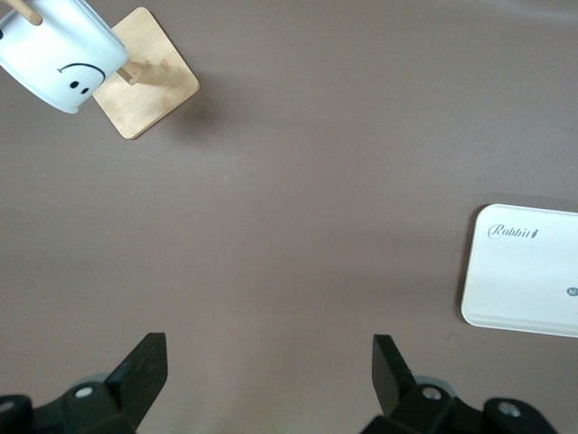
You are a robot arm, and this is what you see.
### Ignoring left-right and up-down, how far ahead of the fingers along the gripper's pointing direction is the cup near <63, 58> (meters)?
0.163

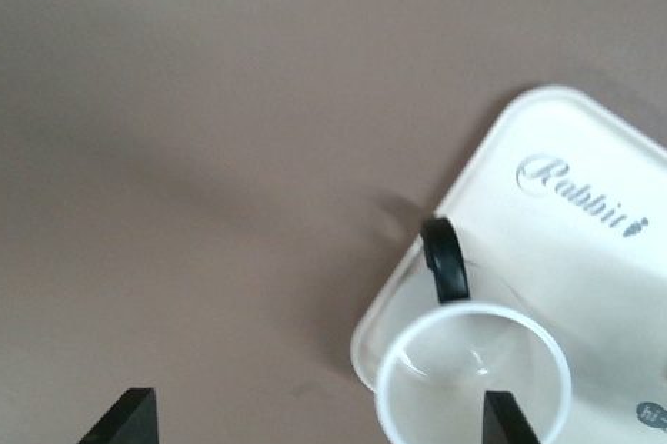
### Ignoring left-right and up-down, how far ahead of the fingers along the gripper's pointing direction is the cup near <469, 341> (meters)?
0.185

